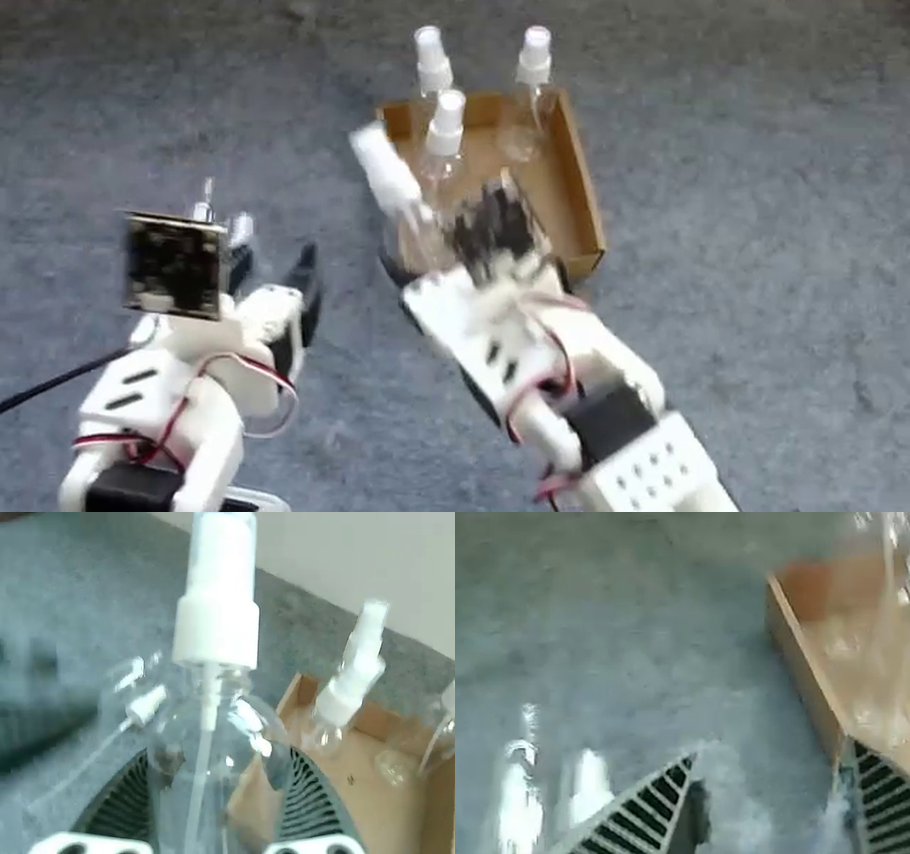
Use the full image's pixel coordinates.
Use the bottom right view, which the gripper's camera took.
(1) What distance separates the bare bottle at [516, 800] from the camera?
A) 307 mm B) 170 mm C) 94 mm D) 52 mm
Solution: A)
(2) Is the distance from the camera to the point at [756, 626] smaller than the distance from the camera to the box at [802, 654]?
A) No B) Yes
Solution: A)
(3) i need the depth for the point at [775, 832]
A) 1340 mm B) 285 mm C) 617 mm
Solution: B)
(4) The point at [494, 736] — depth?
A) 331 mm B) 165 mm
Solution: A)
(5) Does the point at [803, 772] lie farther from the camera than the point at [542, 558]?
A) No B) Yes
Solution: A)
